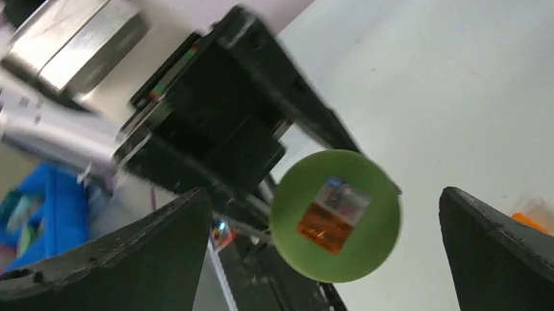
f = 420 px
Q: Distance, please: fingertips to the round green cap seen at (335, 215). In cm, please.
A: The gap between the jaw tips and the round green cap seen at (335, 215) is about 1.1 cm.
